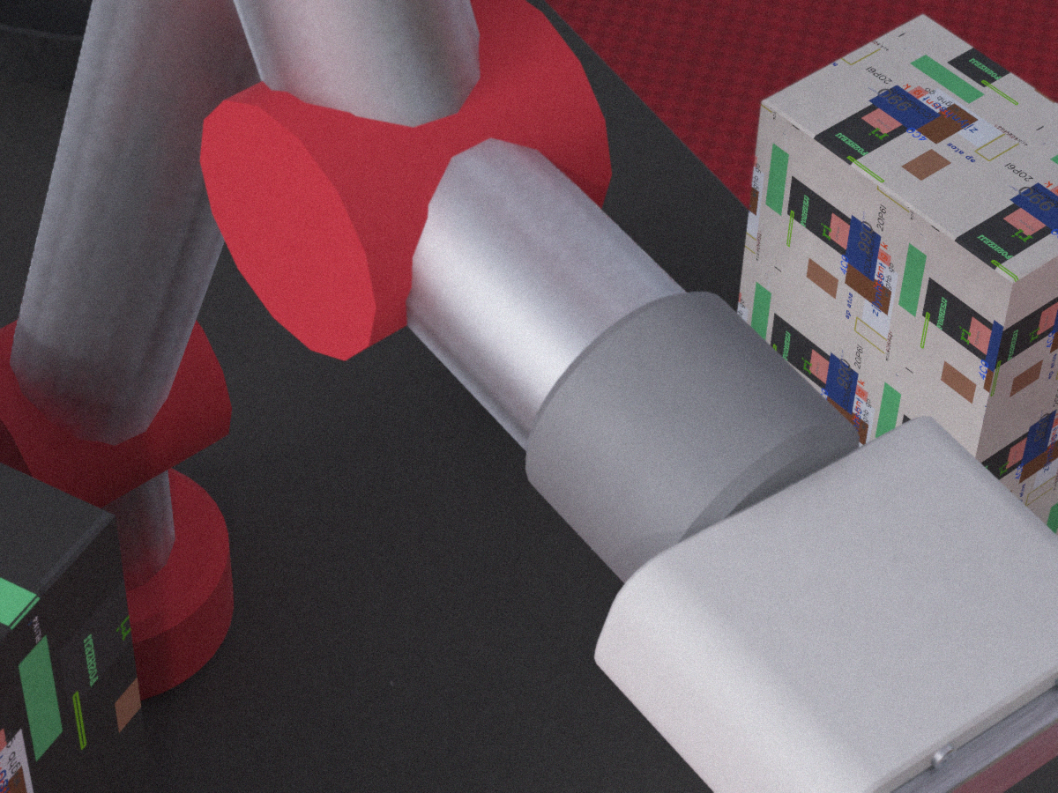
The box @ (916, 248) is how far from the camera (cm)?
71.7
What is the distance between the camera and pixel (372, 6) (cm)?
49.7
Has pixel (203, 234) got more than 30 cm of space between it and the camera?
Yes.
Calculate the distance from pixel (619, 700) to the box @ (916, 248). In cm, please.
17.0
